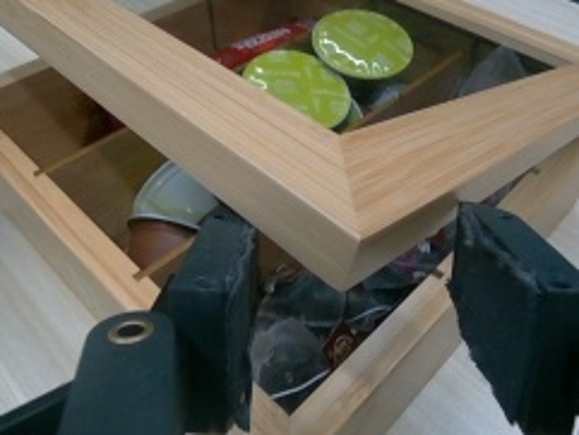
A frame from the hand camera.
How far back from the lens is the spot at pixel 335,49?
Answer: 265 millimetres.
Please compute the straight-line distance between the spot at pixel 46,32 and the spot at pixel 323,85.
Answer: 145 millimetres.
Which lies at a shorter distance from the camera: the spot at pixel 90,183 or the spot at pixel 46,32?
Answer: The spot at pixel 46,32.
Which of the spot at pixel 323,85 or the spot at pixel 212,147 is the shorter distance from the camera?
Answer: The spot at pixel 212,147.
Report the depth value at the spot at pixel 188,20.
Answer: 267 millimetres.
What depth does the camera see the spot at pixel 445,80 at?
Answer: 256 millimetres.
